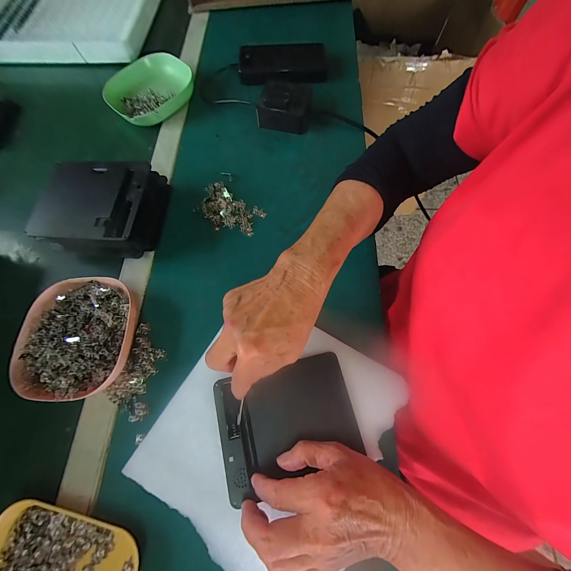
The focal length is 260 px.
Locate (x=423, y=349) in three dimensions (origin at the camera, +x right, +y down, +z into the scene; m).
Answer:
(0.131, 0.061, 0.245)

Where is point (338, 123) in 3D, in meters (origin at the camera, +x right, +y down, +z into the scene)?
(0.087, -0.267, 0.427)

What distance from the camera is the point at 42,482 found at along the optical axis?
0.269 meters

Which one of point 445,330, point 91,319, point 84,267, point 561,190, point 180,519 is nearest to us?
point 561,190

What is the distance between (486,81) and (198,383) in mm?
366

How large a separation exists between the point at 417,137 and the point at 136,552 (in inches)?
18.93

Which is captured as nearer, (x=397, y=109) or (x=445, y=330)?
(x=445, y=330)

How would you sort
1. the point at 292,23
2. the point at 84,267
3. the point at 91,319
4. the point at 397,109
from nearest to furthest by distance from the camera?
the point at 91,319 < the point at 84,267 < the point at 292,23 < the point at 397,109

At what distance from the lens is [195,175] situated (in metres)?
0.405

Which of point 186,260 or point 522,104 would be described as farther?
point 186,260

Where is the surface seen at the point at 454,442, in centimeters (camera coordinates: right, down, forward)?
(15.0, 14.0, 23.1)

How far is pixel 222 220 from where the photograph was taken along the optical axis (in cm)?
36.6

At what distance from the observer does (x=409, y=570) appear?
199 mm

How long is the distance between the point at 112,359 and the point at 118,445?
91mm

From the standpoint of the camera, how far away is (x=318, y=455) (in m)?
0.232

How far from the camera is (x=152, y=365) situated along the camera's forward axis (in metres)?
0.300

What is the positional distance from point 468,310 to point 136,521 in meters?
0.355

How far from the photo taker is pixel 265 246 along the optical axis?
354 millimetres

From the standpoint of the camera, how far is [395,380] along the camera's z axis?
0.283 meters

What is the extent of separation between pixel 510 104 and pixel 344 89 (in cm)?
34.9

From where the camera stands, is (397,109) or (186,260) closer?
(186,260)

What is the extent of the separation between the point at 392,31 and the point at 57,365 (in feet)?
4.631

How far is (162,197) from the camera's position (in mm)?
364
